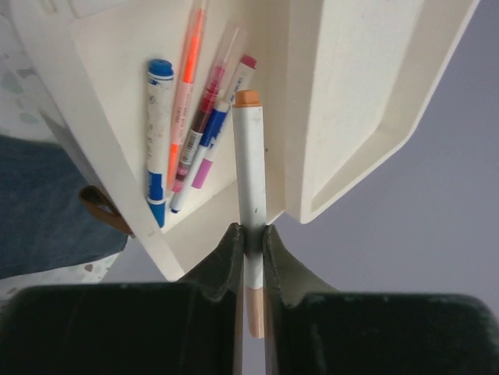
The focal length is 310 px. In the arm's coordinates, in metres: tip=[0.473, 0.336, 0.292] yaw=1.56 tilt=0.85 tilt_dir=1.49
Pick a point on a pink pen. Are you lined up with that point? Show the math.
Pink pen: pixel (235, 35)
Where the gripper would land if it went straight down: (119, 125)
Gap right in the picture ≈ 0.104 m
Gap up in the picture ≈ 0.020 m
Picture right, in the arm's axes = (cos(yaw), sin(yaw)) = (cos(1.56), sin(1.56)) = (0.011, 1.000)
Picture up, in the arm's axes = (-sin(yaw), cos(yaw)) = (-1.000, 0.011)
Move = gap right * picture right + gap up * picture up = 0.104 * (0.011, 1.000) + 0.020 * (-1.000, 0.011) = (-0.019, 0.104) m
Target = tip + move = (0.473, 0.336) + (-0.019, 0.104) = (0.454, 0.440) m
Distance to move = sqrt((-0.019)^2 + 0.104^2) = 0.106 m
Lined up (within 0.02 m)? 0.106 >= 0.02, so no
